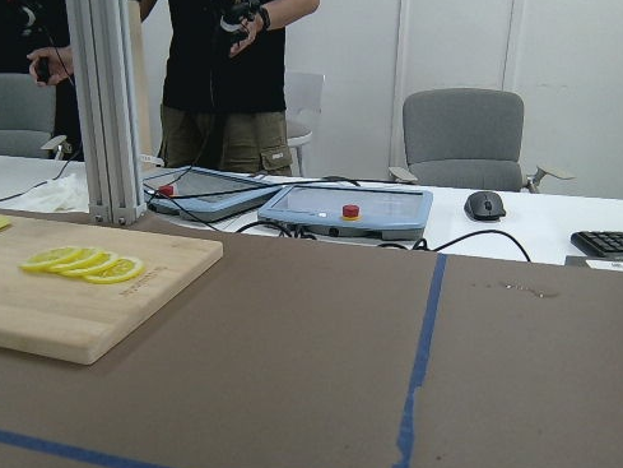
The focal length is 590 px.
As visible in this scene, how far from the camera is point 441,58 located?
2.40 m

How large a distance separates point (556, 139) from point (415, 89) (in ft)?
1.94

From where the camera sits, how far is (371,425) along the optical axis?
0.38 m

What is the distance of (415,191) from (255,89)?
702mm

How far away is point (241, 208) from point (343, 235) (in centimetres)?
22.5

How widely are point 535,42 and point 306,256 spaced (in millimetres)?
2009

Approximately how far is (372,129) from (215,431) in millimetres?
2290

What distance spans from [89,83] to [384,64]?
1943 mm

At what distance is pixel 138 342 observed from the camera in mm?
470

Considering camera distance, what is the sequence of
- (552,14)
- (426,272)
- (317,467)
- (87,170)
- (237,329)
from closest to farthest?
(317,467)
(237,329)
(426,272)
(87,170)
(552,14)

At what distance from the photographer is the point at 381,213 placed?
1.04m

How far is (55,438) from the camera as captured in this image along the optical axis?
1.178 feet

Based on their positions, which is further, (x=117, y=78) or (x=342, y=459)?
(x=117, y=78)

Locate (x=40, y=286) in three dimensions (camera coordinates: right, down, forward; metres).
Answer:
(-0.245, 0.047, 0.523)

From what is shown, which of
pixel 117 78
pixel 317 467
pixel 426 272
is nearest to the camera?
pixel 317 467

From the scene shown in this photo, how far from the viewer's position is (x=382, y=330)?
1.628ft

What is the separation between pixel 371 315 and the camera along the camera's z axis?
52.1 cm

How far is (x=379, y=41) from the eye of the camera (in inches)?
95.89

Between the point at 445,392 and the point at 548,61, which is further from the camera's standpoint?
the point at 548,61

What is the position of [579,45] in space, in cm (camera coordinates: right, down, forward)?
(100.3, -70.7, 227.0)

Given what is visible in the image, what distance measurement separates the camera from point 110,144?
2.273 feet

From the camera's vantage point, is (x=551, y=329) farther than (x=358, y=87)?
No

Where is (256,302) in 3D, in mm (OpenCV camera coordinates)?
(-51, 64, 542)
